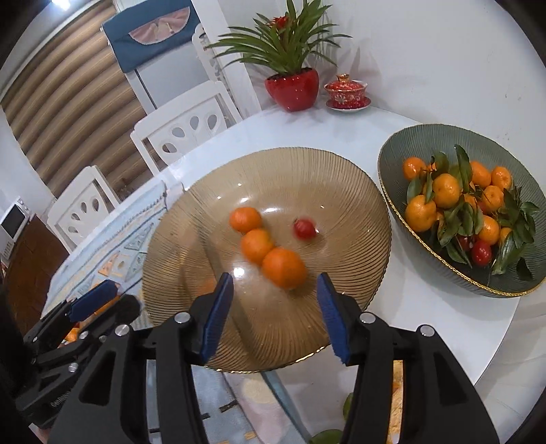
Question: What's the camera depth reading for the spot at 211,283?
A) 52 centimeters
B) 25 centimeters
Answer: B)

Question: depth from camera for the spot at 342,377
A) 15 centimeters
B) 8 centimeters
Answer: A)

Question: How far does the camera sit from the spot at 116,158?
A) 250 centimeters
B) 139 centimeters
Answer: B)

Question: Which is at a greater distance from the camera, the spot at 190,263 or the spot at 216,335?
A) the spot at 190,263
B) the spot at 216,335
Answer: A)

Question: So how far is the spot at 229,120 from the spot at 216,335?
A) 147 centimeters
B) 290 centimeters
C) 75 centimeters
Answer: C)

Question: What distance separates the spot at 116,158 from the spot at 211,283?
A) 832 centimeters
B) 390 centimeters
C) 183 centimeters
Answer: C)

